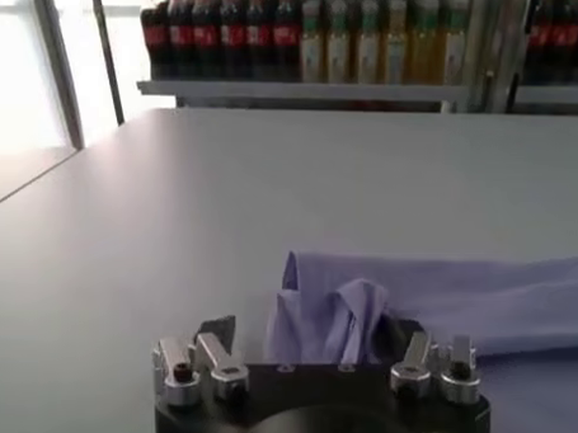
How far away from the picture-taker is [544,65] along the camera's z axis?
3.510 ft

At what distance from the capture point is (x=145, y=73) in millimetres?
1212

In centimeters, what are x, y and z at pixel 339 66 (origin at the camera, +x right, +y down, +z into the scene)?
(13.4, -39.5, 111.6)

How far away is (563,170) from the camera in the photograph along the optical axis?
455mm

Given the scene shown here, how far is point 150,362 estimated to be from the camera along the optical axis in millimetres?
231

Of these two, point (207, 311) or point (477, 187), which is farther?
point (477, 187)

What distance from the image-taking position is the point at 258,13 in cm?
108.3

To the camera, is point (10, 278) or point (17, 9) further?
point (17, 9)

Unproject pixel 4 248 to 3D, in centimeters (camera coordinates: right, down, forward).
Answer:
(-22.8, 2.5, 32.9)

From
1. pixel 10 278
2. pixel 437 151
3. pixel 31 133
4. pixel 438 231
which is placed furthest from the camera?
pixel 31 133

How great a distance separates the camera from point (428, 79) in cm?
111.3

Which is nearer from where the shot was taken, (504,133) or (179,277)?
(179,277)

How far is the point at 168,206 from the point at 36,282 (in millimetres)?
131

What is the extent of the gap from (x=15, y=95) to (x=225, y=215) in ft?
6.912

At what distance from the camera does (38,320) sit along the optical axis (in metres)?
0.259

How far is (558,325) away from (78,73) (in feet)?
6.874

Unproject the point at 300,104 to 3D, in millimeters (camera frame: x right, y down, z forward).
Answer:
(36, -358, 1358)

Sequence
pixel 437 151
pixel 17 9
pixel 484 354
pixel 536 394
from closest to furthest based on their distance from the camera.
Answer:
pixel 536 394, pixel 484 354, pixel 437 151, pixel 17 9

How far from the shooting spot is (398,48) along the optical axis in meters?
1.080

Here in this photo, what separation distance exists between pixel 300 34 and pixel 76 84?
128.3 centimetres

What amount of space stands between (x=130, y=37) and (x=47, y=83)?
48.7 cm

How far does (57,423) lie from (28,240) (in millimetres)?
191

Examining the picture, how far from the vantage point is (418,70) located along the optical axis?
110.8cm
